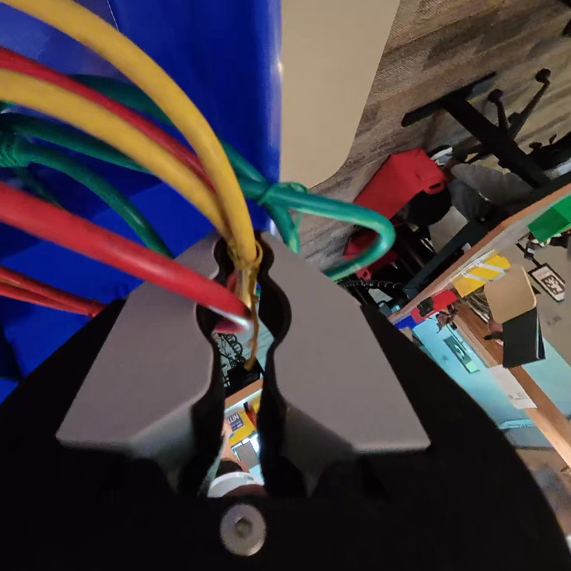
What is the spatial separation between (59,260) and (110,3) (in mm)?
142

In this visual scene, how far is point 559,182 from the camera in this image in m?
1.782

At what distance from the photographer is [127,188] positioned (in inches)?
8.48

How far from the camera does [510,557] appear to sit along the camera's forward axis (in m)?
0.057

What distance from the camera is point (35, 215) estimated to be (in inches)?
2.42

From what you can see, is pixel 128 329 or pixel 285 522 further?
pixel 128 329

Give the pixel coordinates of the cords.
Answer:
[101,43]

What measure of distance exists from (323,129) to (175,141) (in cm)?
23.0

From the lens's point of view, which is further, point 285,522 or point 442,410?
point 442,410

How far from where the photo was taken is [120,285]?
214mm

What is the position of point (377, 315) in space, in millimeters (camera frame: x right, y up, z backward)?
(21, -7, -95)

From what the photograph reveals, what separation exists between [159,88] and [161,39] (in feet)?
0.154

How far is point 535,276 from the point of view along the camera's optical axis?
3.208 meters

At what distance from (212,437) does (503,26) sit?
2249 millimetres

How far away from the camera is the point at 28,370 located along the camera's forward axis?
19.9 cm

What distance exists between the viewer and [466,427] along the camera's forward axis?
73mm

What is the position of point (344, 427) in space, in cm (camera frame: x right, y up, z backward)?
(0.9, -2.4, -6.9)
